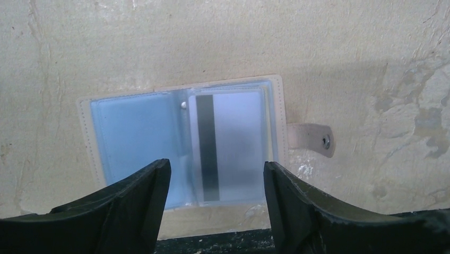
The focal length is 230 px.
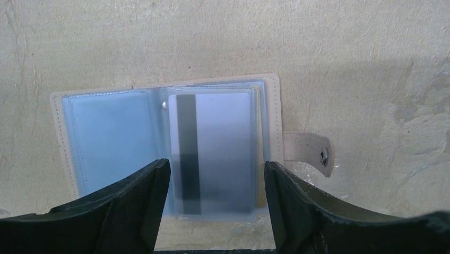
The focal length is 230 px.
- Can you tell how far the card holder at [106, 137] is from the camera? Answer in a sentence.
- From the look of it, the card holder at [106, 137] is 0.162 m from the camera.
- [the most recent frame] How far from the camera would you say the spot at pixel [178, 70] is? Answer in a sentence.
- The spot at pixel [178, 70] has a depth from the camera of 0.160 m.
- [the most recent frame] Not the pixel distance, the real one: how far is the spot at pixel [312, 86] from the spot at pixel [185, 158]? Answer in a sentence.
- Between the spot at pixel [312, 86] and the spot at pixel [185, 158], the distance is 0.101 m.
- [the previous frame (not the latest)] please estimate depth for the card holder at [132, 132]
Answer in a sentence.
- From the look of it, the card holder at [132, 132] is 0.176 m from the camera.
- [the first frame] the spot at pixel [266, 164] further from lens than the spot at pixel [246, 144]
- No
